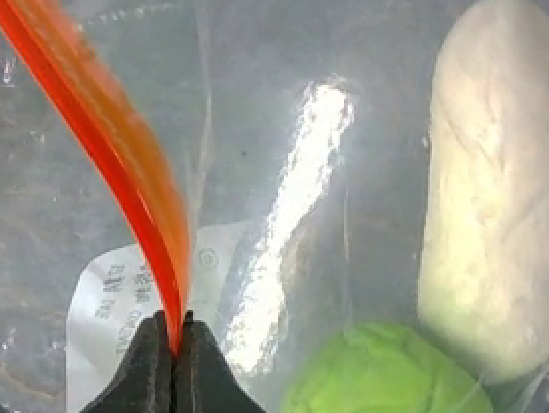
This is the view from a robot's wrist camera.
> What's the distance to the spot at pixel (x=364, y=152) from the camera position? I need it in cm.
32.4 centimeters
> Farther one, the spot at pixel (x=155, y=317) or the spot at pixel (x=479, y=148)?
the spot at pixel (x=479, y=148)
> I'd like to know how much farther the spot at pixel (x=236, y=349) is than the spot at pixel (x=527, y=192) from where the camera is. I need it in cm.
8.7 centimeters
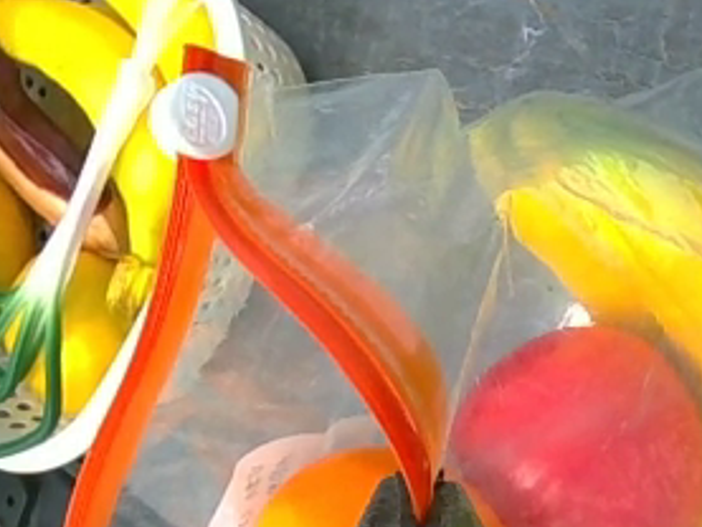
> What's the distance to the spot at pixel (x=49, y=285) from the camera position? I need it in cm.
42.3 centimeters
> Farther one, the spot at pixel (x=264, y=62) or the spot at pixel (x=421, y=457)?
the spot at pixel (x=264, y=62)
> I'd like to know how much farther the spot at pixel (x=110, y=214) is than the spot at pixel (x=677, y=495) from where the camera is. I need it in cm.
18.6 centimeters
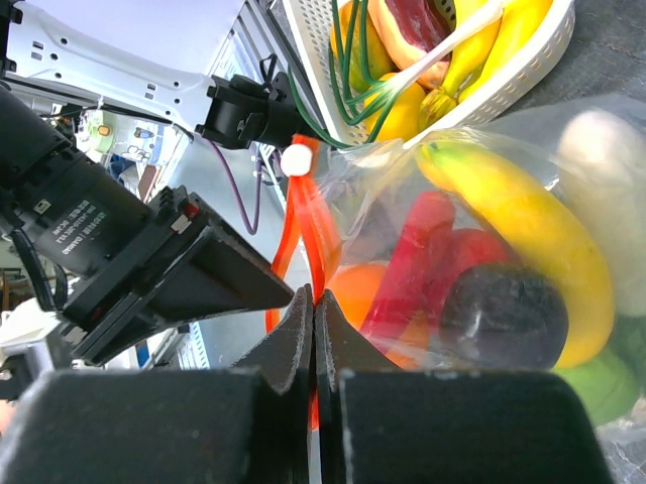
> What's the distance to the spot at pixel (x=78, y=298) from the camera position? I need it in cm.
20.1 centimeters
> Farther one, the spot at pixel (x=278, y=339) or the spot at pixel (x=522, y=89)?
the spot at pixel (x=522, y=89)
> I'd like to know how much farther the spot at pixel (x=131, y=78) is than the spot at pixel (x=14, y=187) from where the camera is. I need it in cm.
23.4 centimeters
